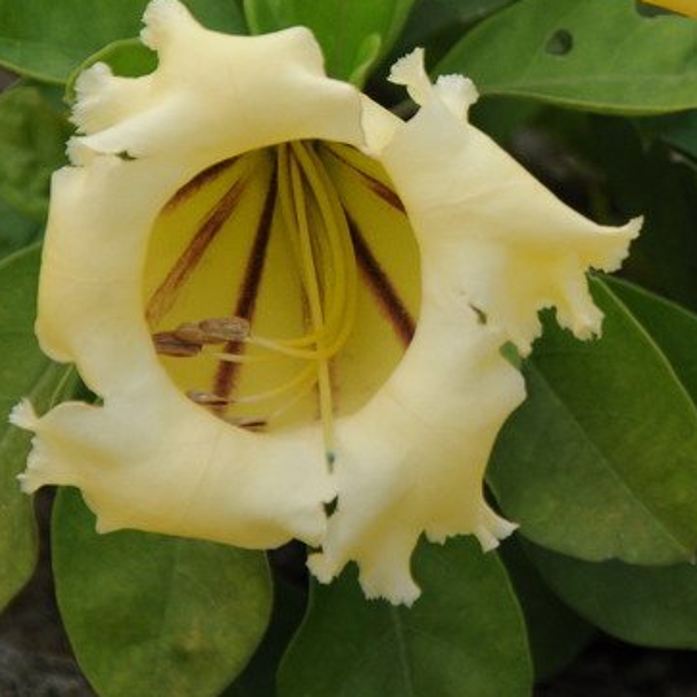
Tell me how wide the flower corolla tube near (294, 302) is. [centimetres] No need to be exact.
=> It measures about 12 cm.
